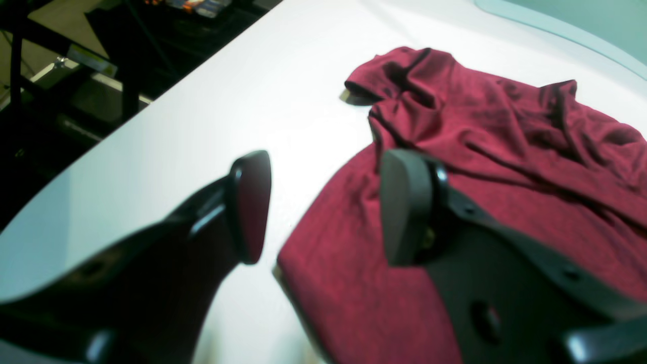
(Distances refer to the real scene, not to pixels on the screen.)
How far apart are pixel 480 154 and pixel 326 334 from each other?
0.729 ft

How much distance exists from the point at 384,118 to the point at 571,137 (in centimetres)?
19.5

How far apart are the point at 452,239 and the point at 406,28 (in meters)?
0.421

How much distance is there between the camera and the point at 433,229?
0.278 ft

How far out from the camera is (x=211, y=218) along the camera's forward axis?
0.261 ft

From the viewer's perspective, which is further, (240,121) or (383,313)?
(240,121)

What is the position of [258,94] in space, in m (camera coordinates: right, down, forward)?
(-0.078, -0.100, 0.302)

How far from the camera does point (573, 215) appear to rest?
24.0cm

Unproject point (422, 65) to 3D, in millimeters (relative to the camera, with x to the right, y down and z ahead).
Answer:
(98, -125, 288)

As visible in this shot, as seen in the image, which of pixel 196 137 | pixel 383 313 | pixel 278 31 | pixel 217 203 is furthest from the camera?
pixel 278 31

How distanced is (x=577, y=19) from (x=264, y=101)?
1.776ft

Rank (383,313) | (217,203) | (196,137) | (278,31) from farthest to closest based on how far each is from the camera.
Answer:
(278,31) > (196,137) > (383,313) > (217,203)

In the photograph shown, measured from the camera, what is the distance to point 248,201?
0.310 feet

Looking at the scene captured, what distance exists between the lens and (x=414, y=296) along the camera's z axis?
0.638 feet

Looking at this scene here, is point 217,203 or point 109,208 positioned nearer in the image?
point 217,203

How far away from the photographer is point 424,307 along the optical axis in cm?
19.1

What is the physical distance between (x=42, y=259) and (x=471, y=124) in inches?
15.30

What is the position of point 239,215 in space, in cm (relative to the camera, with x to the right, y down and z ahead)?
(-2.8, 1.0, 8.7)

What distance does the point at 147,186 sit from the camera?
0.749 ft

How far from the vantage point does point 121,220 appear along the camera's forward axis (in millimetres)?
210

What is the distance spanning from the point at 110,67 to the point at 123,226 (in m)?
0.363

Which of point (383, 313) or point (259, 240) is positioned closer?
point (259, 240)

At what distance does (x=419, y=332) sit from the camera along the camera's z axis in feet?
0.597
